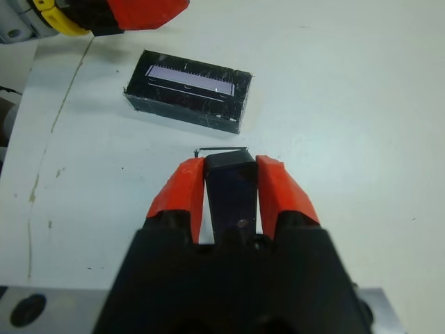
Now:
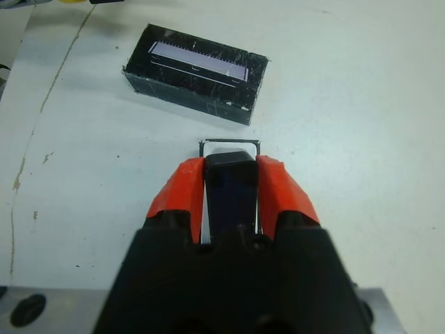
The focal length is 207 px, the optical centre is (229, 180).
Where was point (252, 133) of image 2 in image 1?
[242, 141]
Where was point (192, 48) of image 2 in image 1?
[184, 69]
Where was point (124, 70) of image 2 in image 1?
[125, 92]
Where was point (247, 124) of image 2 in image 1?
[237, 133]
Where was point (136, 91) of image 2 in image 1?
[136, 109]
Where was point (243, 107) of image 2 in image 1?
[231, 118]
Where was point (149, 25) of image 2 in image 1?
[145, 51]
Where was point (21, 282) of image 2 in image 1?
[38, 286]
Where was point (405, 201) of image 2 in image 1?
[385, 195]
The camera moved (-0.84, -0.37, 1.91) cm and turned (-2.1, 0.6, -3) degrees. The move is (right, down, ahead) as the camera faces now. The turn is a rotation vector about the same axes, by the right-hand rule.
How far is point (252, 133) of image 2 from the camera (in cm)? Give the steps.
In image 1: (242, 141)
Lens distortion: small
With the camera's turn undone = (242, 141) rotated by (2.1, -0.6, 3) degrees = (242, 134)
Disparity in x = 242 − 252 = -10 px
Pixels from centre = 242 − 229 = 13 px
Depth = (focal length × move right − pixels from centre × move ahead) / disparity = (207 × (-0.84) − 13 × 1.91) / (-10) = (-173.88 − 24.83) / (-10) = -198.71 / (-10) = 19.9 cm
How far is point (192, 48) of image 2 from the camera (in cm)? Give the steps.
In image 1: (184, 69)
Lens distortion: small
With the camera's turn undone = (184, 69) rotated by (2.1, -0.6, 3) degrees = (187, 56)
Disparity in y = 56 − 48 = 8 px, too small to triangulate
Depth by eye ≈ 17.4 cm
